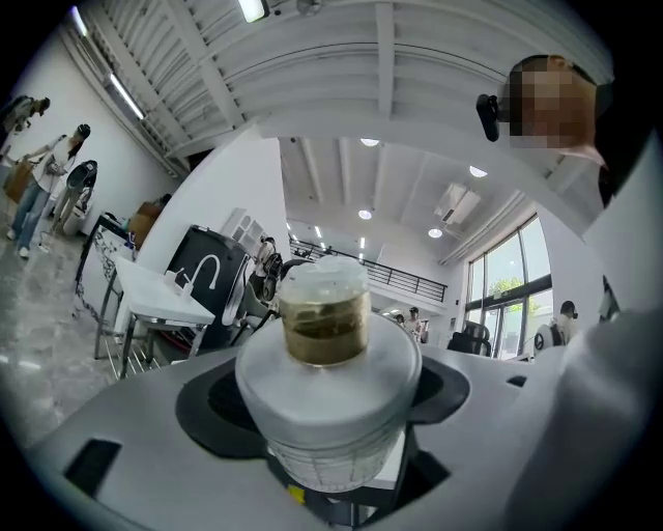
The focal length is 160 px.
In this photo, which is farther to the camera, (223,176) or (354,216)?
(354,216)

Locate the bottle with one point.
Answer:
[327, 357]

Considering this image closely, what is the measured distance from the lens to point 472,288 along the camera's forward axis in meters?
4.272

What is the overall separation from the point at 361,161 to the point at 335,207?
2.649 meters

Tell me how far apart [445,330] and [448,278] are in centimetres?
220.8

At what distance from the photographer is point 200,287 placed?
1055 millimetres

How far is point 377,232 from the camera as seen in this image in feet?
22.132

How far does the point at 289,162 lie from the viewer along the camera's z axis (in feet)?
18.985

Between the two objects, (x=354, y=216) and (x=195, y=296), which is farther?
(x=354, y=216)

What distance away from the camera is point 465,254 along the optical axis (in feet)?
15.788

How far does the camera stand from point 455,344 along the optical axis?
1017mm

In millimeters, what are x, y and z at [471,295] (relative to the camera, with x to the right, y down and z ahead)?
(4891, 1024, 4222)

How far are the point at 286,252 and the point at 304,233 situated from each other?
3.819 meters

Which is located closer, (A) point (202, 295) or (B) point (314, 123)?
(A) point (202, 295)

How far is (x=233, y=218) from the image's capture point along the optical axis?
244.1cm

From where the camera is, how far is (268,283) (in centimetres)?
257.8

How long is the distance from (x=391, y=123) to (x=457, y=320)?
5765 mm

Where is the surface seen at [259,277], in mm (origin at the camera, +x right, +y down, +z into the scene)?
(-1190, 209, 2541)
